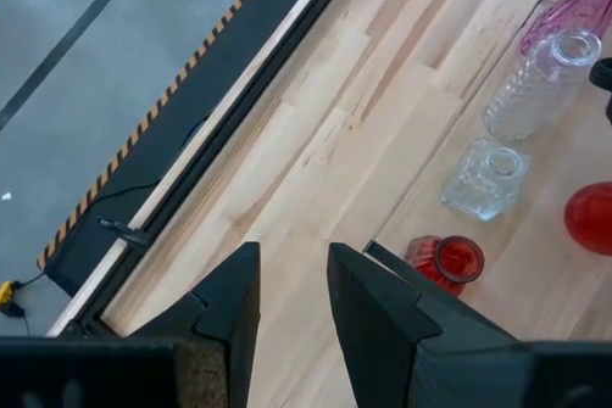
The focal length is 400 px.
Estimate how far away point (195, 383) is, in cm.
3.8
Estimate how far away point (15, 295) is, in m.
1.458
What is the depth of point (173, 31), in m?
1.708
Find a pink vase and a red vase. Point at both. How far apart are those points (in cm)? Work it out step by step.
Pink vase: at (584, 10), depth ≈ 38.2 cm
Red vase: at (606, 211), depth ≈ 34.1 cm
Offset across the image ≈ 19.5 cm
Depth offset = 38.2 - 34.1 = 4.1 cm
Total distance = √(offset across the image² + depth offset²) = √(19.5² + 4.1²) = 19.9 cm
